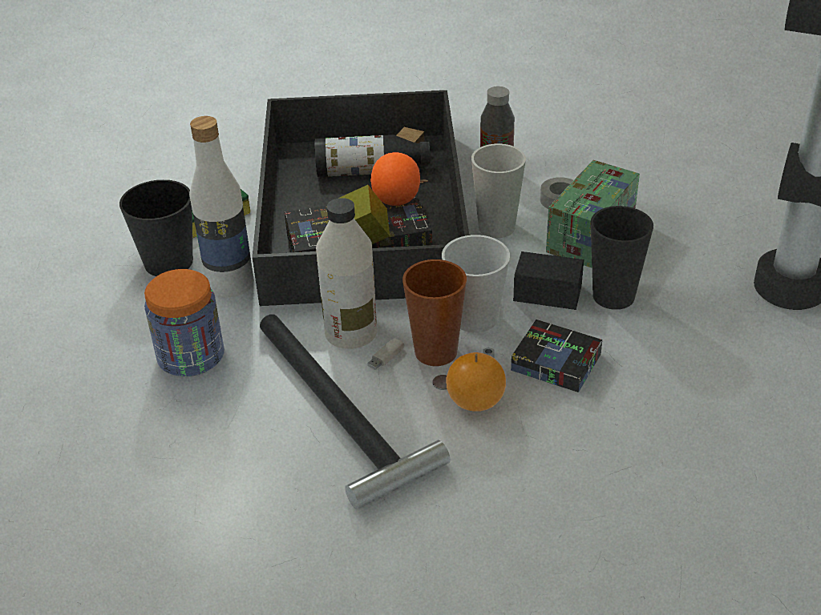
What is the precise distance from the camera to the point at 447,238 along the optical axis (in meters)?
1.472

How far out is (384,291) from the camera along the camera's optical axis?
4.512 feet

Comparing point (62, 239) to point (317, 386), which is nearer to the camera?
point (317, 386)

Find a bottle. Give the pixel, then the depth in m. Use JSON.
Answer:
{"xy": [362, 153], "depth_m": 1.557}

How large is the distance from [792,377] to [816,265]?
0.157 m

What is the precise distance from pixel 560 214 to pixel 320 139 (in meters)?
0.375

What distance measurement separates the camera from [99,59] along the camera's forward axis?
189.5cm

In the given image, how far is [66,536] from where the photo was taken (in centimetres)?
111.2

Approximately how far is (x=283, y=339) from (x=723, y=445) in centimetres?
50.0

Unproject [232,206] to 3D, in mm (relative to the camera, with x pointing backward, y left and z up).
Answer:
(-1318, 209, 119)

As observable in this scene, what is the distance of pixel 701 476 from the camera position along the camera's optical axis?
1.149 m

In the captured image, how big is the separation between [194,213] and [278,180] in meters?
0.277

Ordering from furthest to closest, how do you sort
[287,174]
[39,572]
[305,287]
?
[287,174]
[305,287]
[39,572]

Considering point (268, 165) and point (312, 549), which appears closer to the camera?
point (312, 549)

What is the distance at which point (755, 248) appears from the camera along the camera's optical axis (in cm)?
144.1

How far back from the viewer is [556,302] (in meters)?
1.357

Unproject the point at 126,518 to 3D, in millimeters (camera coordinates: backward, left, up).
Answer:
(-1128, 285, -212)

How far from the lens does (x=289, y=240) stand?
1.446 m
